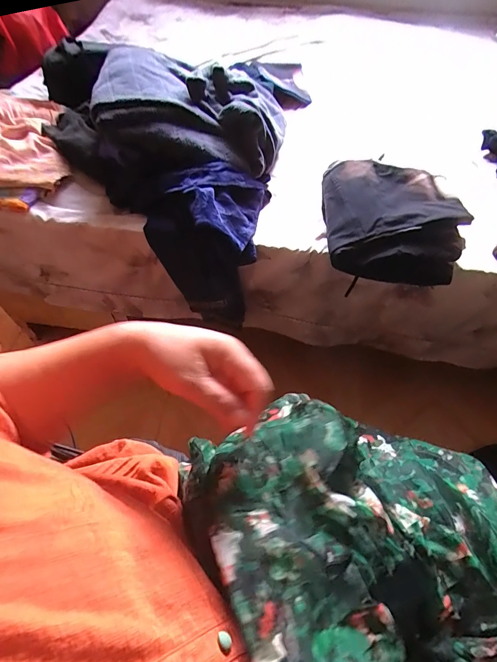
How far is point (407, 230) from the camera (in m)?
0.601
